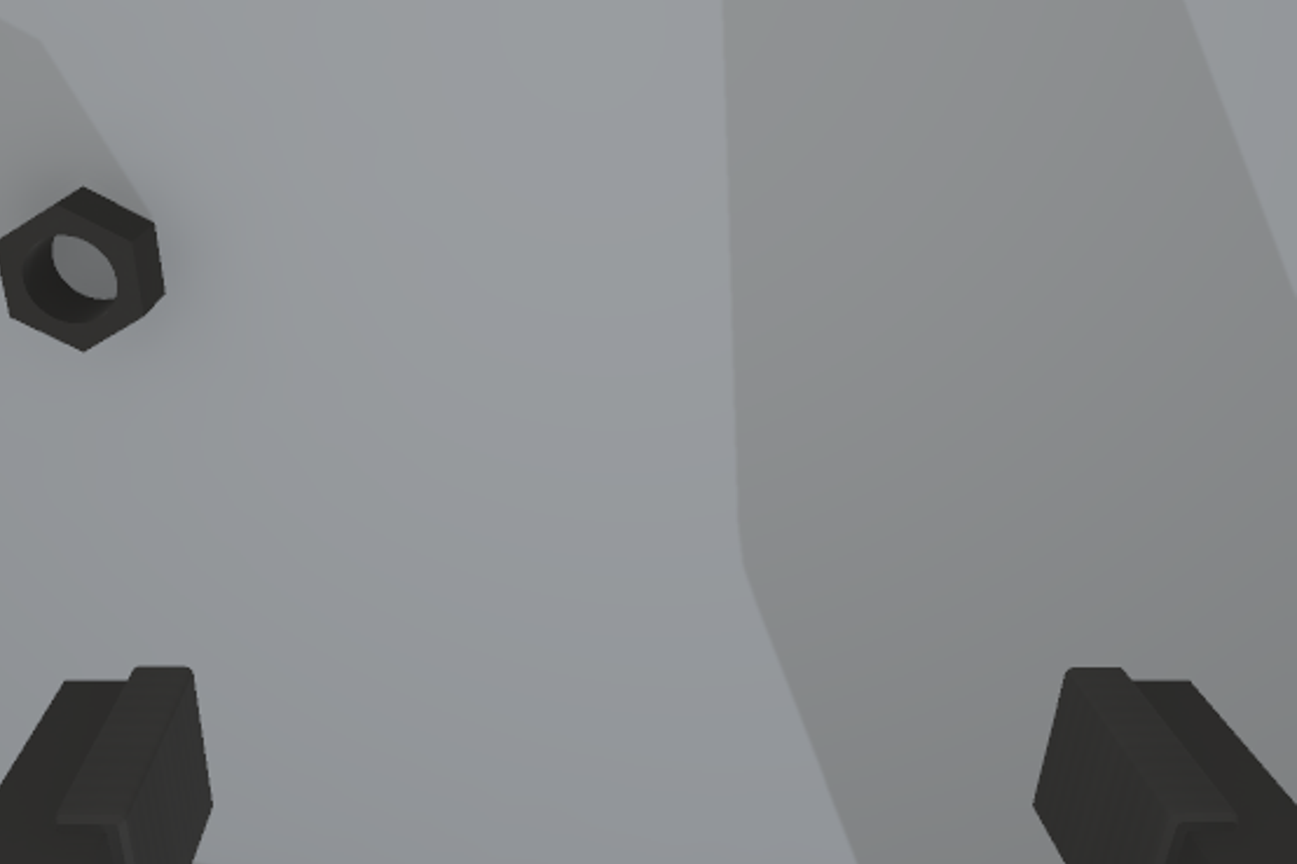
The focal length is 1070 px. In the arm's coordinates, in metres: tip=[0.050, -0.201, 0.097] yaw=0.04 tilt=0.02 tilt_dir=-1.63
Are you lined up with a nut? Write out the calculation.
Nut: at (55, 296)
Where the gripper would land: (603, 512)
Gap right in the picture ≈ -0.069 m
Gap up in the picture ≈ 0.034 m
Picture right, in the arm's axes = (cos(yaw), sin(yaw)) = (cos(0.04), sin(0.04)) = (0.999, 0.040)
Picture up, in the arm's axes = (-sin(yaw), cos(yaw)) = (-0.040, 0.999)
Move = gap right * picture right + gap up * picture up = -0.069 * (0.999, 0.040) + 0.034 * (-0.040, 0.999) = (-0.070, 0.031) m
Goal = tip + move = (0.050, -0.201) + (-0.070, 0.031) = (-0.020, -0.170) m
Length of the move = sqrt((-0.070)^2 + 0.031^2) = 0.077 m
Lined up (within 0.02 m)? 0.077 >= 0.02, so no
